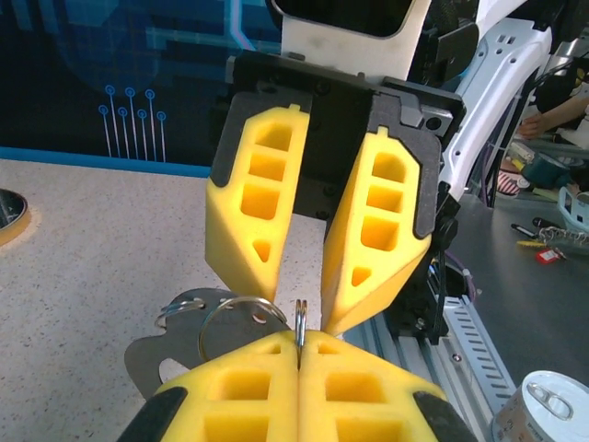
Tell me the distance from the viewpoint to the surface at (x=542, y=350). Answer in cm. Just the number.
41.6

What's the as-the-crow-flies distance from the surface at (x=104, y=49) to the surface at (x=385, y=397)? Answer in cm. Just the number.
74.4

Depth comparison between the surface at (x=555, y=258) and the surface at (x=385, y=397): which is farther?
surface at (x=555, y=258)

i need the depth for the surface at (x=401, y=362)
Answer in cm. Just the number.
38.0

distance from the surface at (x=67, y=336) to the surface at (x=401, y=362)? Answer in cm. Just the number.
34.7

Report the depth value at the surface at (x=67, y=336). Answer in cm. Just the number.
36.0

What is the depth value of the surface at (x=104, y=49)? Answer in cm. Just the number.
62.7

